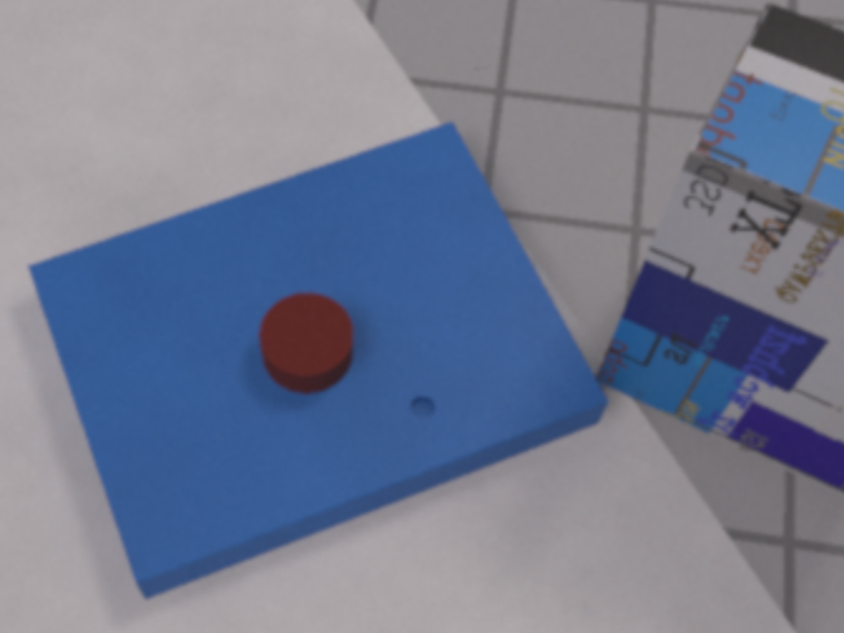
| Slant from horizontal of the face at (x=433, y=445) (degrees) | 0 |
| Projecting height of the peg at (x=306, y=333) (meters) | 0.013 |
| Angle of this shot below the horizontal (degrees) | 61 |
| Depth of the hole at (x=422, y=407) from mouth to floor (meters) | 0.003 |
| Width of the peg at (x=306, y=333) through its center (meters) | 0.028 |
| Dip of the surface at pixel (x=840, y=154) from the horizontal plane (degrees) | 0 |
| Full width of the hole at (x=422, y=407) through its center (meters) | 0.008 |
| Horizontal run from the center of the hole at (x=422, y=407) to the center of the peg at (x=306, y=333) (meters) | 0.040 |
